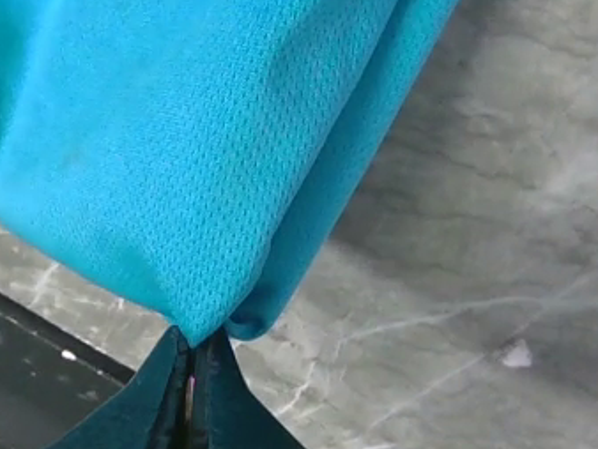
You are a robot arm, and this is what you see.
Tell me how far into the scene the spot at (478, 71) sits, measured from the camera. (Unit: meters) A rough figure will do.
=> 0.16m
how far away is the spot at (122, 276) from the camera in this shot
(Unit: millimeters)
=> 142mm
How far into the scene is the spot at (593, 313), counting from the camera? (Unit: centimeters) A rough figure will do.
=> 17cm
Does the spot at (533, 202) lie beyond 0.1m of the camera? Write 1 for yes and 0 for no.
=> 1
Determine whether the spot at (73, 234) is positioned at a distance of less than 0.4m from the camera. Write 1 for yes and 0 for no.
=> 1
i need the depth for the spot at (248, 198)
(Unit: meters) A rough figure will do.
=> 0.13m
